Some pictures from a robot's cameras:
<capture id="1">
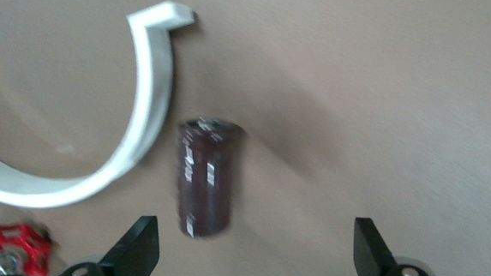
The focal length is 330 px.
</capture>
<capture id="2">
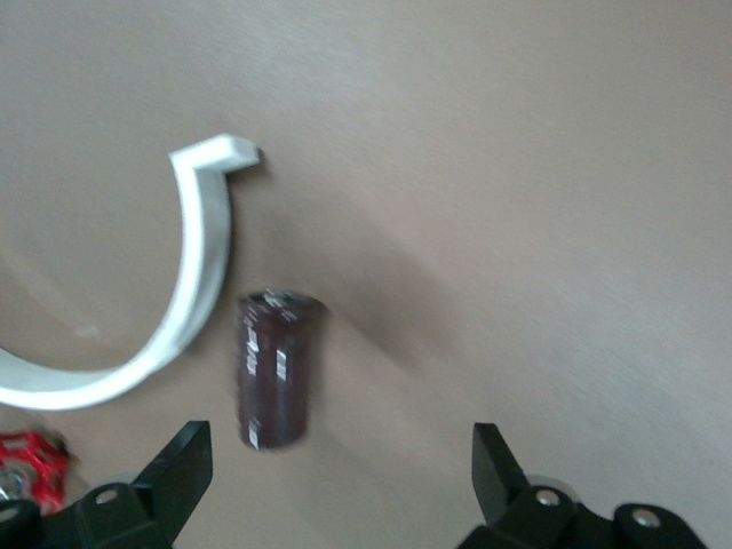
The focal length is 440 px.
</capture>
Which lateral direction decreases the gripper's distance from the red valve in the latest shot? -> Left
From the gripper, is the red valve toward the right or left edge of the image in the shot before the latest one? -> Left
